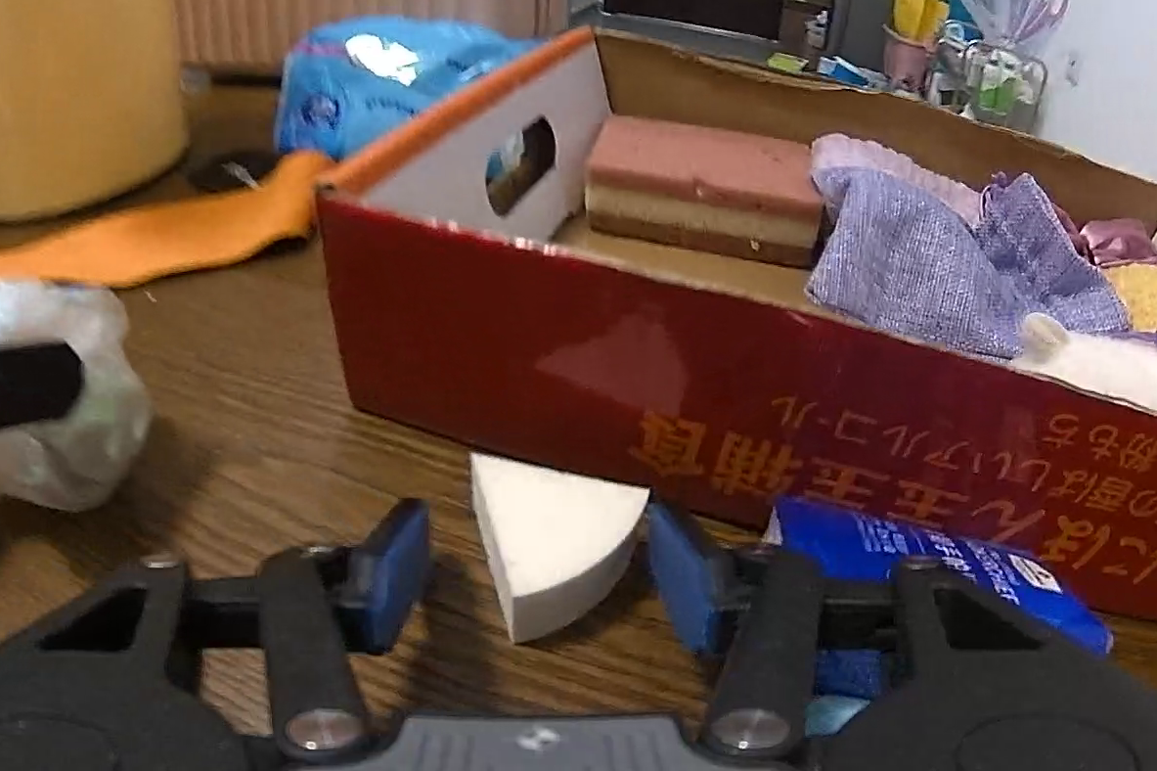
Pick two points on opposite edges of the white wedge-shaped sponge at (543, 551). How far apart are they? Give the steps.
Actual span ≈ 4.0 cm
Edges: (524, 643), (560, 472)
Apparent span = √((560 − 524)² + (643 − 472)²) = 175 px
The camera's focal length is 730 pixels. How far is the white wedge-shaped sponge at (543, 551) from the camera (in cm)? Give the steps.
Depth = focal length × actual span / apparent span = 730 × 4.0 / 175 = 16.7 cm
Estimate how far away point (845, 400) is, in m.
0.150
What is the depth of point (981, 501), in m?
0.150
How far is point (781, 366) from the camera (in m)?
0.151
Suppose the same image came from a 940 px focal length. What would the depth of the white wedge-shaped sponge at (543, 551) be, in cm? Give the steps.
Depth = focal length × actual span / apparent span = 940 × 4.0 / 175 = 21.5 cm
